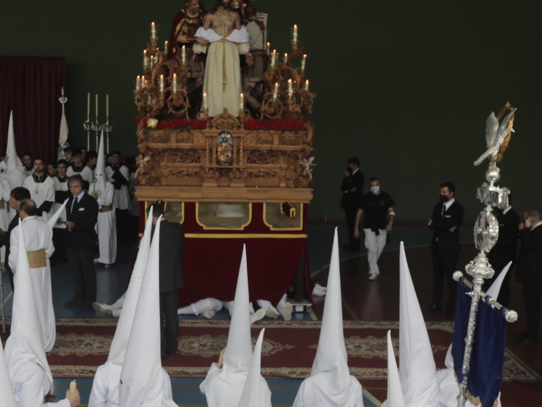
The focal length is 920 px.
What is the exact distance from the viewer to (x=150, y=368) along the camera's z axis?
4.68m

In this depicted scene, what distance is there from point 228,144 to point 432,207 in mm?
9663

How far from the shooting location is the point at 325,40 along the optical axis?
20.5 metres

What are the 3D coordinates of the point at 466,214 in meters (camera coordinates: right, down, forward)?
(4.46, 0.27, 21.32)

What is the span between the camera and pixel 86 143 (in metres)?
20.1

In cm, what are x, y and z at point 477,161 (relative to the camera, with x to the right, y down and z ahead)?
(121, -24, 548)

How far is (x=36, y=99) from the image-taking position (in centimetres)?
1930

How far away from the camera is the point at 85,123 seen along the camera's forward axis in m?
17.6

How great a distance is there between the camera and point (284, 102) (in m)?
12.8

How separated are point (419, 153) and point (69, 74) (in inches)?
313

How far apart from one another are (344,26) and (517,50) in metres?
3.86

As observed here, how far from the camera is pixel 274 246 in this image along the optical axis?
12.2 meters

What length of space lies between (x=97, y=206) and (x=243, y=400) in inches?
331

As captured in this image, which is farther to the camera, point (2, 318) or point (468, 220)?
point (468, 220)

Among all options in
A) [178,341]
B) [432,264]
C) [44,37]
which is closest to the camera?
[178,341]

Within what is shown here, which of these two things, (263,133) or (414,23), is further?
(414,23)

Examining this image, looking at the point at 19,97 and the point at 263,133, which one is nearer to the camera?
the point at 263,133

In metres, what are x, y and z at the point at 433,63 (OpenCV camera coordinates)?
(3.58, -3.08, 20.81)

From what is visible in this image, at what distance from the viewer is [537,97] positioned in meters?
21.1

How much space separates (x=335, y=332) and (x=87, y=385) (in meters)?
4.34

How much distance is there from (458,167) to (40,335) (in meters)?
16.4

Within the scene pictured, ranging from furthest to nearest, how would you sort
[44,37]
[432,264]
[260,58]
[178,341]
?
1. [44,37]
2. [432,264]
3. [260,58]
4. [178,341]

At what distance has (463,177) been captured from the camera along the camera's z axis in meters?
21.1
